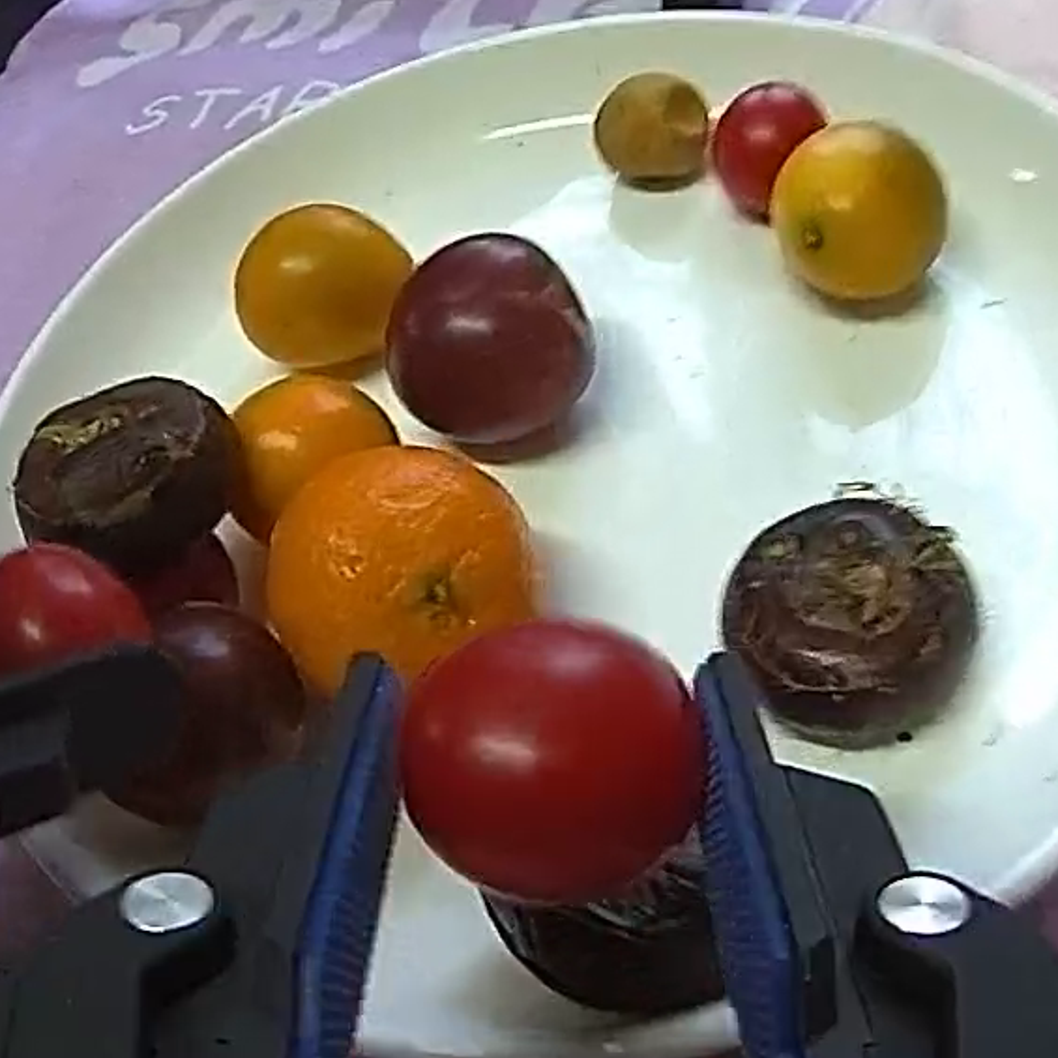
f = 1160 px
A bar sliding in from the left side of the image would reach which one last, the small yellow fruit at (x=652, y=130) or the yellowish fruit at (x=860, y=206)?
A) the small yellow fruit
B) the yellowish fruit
B
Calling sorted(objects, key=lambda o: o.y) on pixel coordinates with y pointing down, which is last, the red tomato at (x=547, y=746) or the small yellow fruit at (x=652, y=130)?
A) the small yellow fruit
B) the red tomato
B
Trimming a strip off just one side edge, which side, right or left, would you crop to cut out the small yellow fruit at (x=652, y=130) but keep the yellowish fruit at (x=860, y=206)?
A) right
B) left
B
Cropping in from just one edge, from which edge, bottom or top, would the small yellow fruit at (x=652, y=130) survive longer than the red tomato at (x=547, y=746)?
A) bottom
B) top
A
